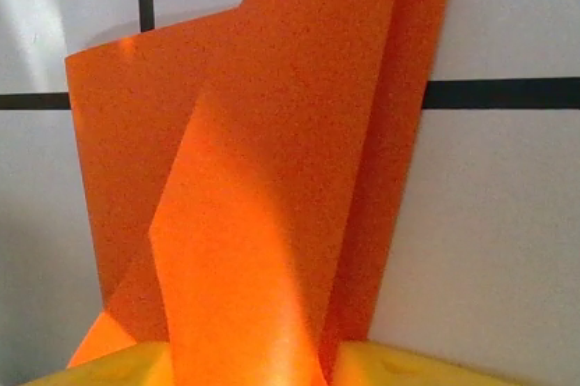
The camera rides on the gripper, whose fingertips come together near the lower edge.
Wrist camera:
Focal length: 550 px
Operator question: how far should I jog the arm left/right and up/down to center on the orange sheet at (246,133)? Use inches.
left by 0.1 / up by 1.4

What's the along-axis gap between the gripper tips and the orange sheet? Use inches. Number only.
0.6

